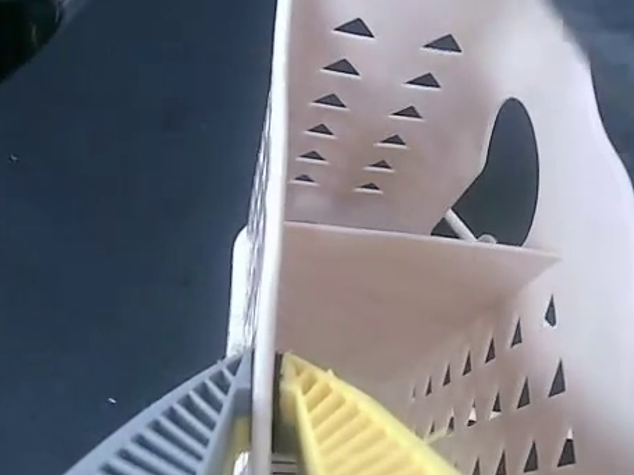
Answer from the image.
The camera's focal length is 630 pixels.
dist the surface at (204, 302) to the surface at (213, 245) (inches): 1.2
the surface at (81, 245) z-depth (inches): 13.8
the surface at (204, 302) depth from viewpoint (inches): 12.8
depth excess of the surface at (64, 96) over the surface at (34, 442) (inches): 2.0
the surface at (213, 245) camera distance (inches): 13.0
depth of the surface at (514, 166) (inches): 12.1
the surface at (202, 319) camera depth (inches): 12.7
